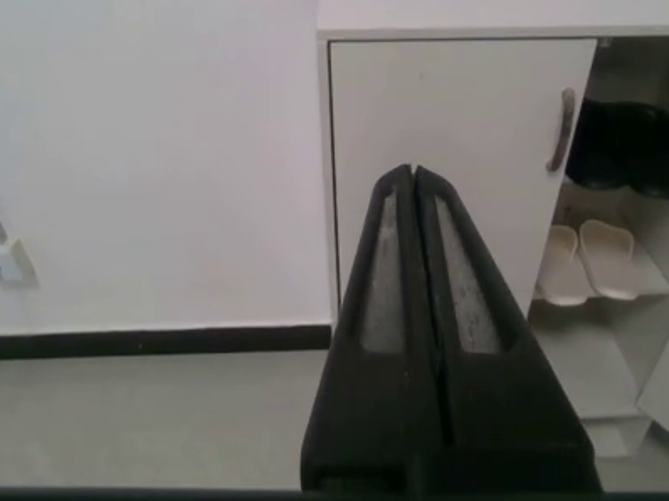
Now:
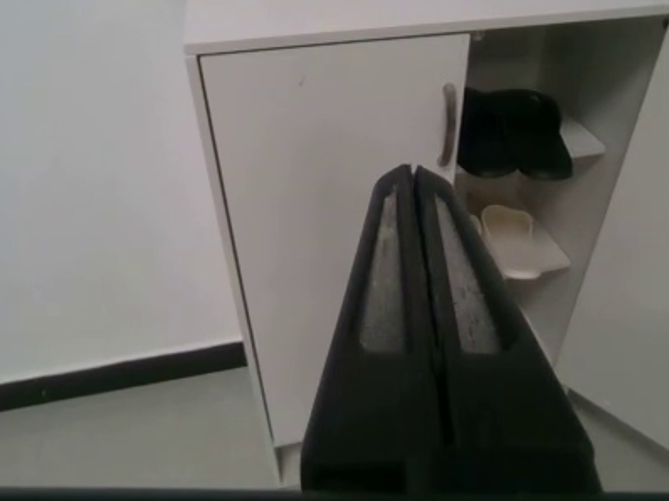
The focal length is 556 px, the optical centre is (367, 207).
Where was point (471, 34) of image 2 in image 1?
[598, 40]
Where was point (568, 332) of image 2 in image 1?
[661, 360]
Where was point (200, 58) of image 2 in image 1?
[331, 43]
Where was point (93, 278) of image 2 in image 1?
[198, 245]
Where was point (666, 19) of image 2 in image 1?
out of view
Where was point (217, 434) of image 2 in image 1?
[292, 409]
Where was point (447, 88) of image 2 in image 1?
[567, 93]
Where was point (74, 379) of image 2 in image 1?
[170, 337]
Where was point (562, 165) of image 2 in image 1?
out of view
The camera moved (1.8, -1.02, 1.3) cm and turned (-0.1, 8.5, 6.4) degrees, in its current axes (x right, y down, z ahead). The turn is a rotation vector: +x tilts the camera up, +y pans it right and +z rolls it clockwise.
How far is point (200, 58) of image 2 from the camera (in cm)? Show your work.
Match in image 1: (331, 43)
Lens distortion: small
Without the rotation = (331, 43) rotated by (0.1, -8.5, -6.4) degrees = (228, 48)
Shift in x = 228 - 200 = 28 px
Pixels from centre = 228 - 367 = -139 px
Depth = (focal length * move right - pixels from centre * move ahead) / shift = (556 * 1.8 - (-139) * 1.3) / 28 = (1000.8 - (-180.7)) / 28 = 1181.5 / 28 = 42.2 cm
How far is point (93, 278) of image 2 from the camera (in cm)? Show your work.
Match in image 1: (198, 245)
Lens distortion: small
Without the rotation = (198, 245) rotated by (0.1, -8.5, -6.4) degrees = (109, 271)
Shift in x = 109 - 93 = 16 px
Pixels from centre = 109 - 367 = -258 px
Depth = (focal length * move right - pixels from centre * move ahead) / shift = (556 * 1.8 - (-258) * 1.3) / 16 = (1000.8 - (-335.4)) / 16 = 1336.2 / 16 = 83.5 cm
